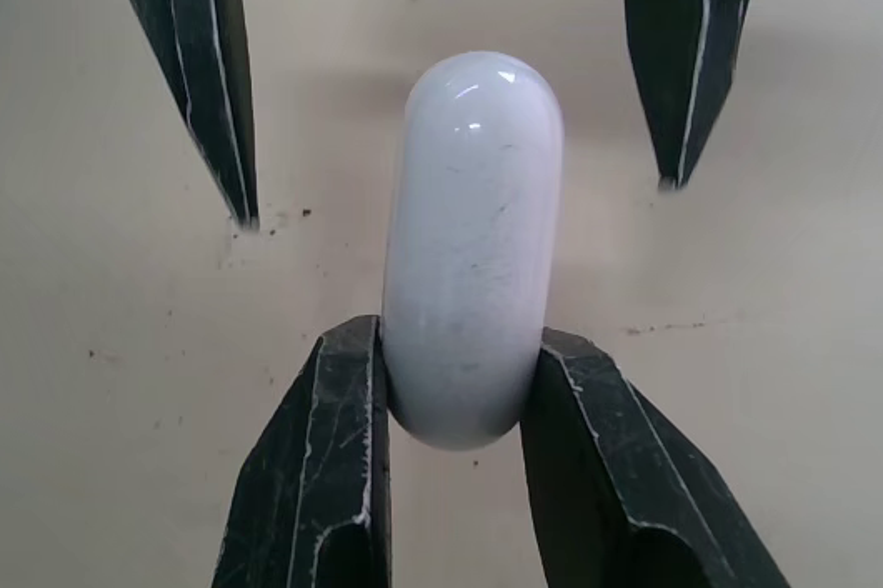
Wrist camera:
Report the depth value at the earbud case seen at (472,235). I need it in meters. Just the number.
0.077
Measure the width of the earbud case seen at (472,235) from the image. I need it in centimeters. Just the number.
2.1
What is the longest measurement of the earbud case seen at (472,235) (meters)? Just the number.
0.050
